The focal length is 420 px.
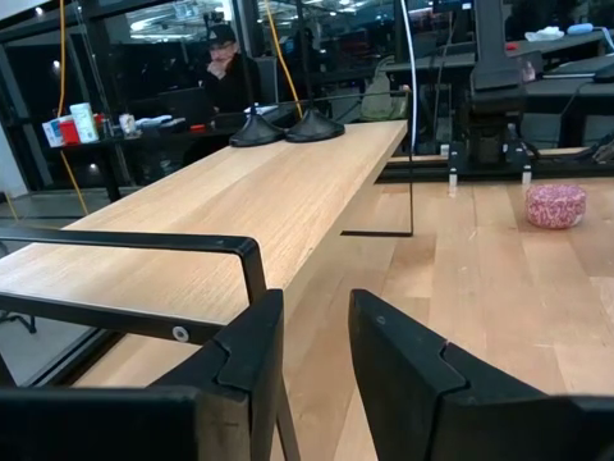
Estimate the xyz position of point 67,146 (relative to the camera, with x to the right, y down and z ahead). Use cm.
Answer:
(-142.6, -49.9, 235.3)

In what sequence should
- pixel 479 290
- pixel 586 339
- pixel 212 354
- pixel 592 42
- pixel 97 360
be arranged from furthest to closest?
pixel 592 42, pixel 479 290, pixel 97 360, pixel 586 339, pixel 212 354

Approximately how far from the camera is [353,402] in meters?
0.304

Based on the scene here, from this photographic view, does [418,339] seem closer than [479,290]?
Yes

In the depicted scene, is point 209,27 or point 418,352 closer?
point 418,352

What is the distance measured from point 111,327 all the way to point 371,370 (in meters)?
0.135

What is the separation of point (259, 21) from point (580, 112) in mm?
2655

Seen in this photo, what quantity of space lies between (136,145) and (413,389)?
2.513 meters

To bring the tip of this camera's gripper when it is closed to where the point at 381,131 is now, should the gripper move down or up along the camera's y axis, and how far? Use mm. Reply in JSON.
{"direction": "up", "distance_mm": 127}

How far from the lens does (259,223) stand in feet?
0.825

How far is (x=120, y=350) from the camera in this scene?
1.291 feet

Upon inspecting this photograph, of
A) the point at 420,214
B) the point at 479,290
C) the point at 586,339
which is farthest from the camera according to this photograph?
the point at 420,214

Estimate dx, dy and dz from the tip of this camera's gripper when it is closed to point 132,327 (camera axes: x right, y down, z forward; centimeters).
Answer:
(-7.7, 2.1, 6.3)

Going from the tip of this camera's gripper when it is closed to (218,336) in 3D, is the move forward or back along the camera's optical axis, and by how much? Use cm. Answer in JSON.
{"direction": "back", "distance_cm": 3.4}

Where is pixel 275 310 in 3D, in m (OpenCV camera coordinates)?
(-0.007, 0.017, 0.090)

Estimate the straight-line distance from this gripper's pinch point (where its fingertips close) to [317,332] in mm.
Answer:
286

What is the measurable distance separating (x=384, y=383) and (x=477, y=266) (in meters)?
0.416

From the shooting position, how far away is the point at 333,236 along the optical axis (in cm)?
23.1

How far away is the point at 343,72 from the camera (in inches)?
136.25

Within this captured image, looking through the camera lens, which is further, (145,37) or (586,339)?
(145,37)

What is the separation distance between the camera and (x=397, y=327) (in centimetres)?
8.2

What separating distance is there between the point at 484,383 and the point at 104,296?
0.176 metres

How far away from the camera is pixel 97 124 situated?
2350 millimetres

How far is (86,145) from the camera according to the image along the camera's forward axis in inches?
91.35

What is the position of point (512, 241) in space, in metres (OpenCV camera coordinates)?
(0.240, 0.013, 0.504)

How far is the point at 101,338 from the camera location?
0.398 m

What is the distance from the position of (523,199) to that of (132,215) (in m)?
0.546
